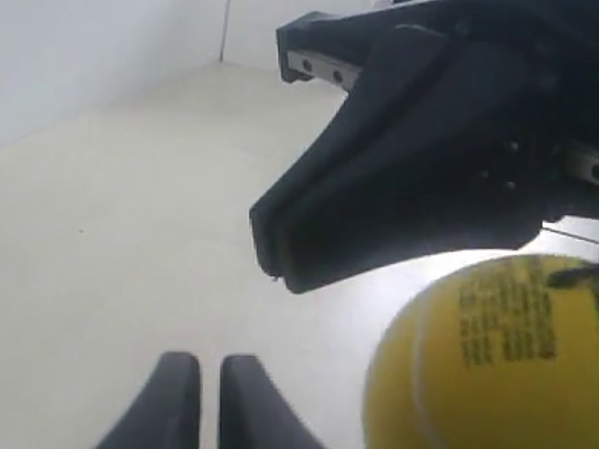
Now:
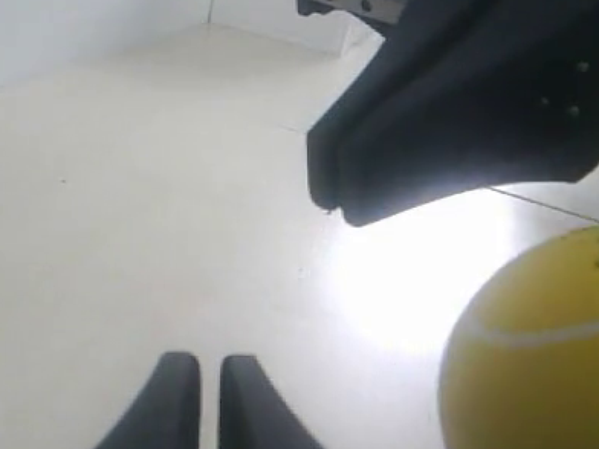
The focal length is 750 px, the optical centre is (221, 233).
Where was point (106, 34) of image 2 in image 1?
[119, 78]
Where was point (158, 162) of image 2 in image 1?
[173, 206]
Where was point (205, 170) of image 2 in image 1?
[220, 212]
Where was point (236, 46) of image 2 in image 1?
[248, 83]
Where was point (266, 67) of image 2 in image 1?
[279, 104]
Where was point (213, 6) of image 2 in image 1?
[225, 45]
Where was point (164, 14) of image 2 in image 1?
[176, 55]
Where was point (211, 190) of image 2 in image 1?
[226, 232]
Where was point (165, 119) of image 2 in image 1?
[180, 162]
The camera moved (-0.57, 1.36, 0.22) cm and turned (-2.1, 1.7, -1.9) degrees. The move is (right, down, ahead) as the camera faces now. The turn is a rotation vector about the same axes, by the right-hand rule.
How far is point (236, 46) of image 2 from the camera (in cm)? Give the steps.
Same point in image 1: (248, 83)
Lens distortion: small
Without the rotation = (248, 83) rotated by (2.1, -1.7, 1.9) degrees = (231, 55)
Shift in y = 55 - 46 = 9 px, too small to triangulate
Depth: about 112.7 cm
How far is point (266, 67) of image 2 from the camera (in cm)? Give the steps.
Same point in image 1: (279, 104)
Lens distortion: small
Without the rotation = (279, 104) rotated by (2.1, -1.7, 1.9) degrees = (262, 77)
Shift in y = 77 - 67 = 10 px
Pixels from centre = 77 - 233 = -156 px
Depth = (focal length * move down - pixels from centre * move ahead) / shift = (750 * 1.36 - (-156) * 0.22) / 10 = (1020 - (-34.32)) / 10 = 1054.32 / 10 = 105.4 cm
